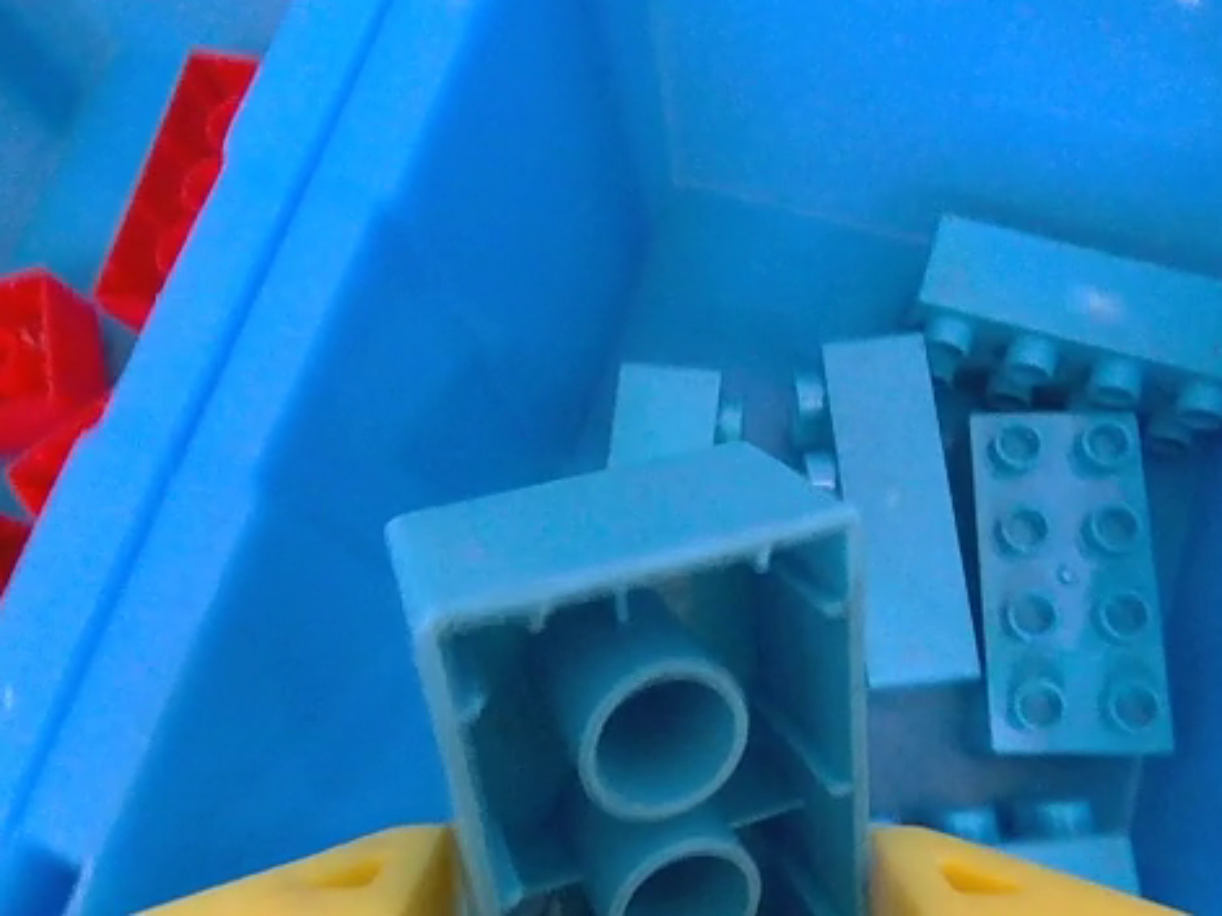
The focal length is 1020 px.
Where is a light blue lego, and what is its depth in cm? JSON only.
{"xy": [636, 631], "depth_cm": 7.9}
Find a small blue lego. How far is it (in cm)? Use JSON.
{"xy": [1096, 330], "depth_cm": 18.4}
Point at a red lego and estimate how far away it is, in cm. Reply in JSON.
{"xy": [185, 156], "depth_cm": 22.3}
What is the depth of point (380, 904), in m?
0.074
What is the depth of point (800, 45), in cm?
17.9
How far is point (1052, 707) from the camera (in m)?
0.180
